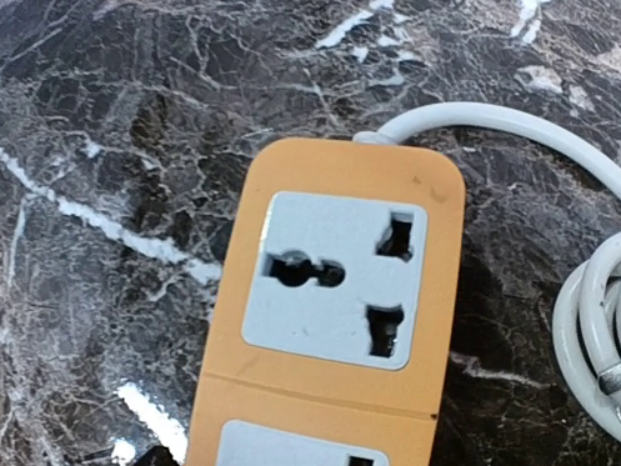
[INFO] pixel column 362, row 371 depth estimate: 8 cm.
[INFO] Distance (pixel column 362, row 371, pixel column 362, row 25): 12 cm.
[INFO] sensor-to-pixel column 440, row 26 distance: 14 cm.
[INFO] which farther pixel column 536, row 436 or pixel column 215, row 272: Pixel column 215, row 272.
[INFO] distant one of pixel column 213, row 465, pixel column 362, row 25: Pixel column 362, row 25.
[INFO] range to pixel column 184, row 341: 12 cm.
